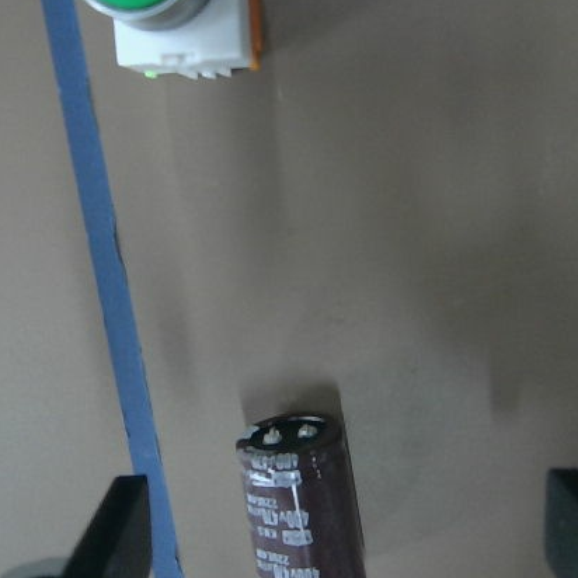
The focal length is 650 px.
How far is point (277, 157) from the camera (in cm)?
18.4
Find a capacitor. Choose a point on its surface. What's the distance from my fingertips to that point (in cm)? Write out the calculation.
Where the fingertips would meet: at (341, 487), depth ≈ 16.0 cm
Capacitor: at (292, 455), depth ≈ 16.8 cm
Forward = object depth - fingertip depth = 16.8 - 16.0 = 0.8 cm
Right of the fingertips ≈ -1.2 cm
Down from the fingertips ≈ -0.6 cm
Straight-line distance = sqrt(forward^2 + right^2 + down^2) = sqrt(0.8^2 + (-1.2)^2 + (-0.6)^2) = 1.6 cm
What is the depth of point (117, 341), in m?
0.198
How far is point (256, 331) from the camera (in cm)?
19.3
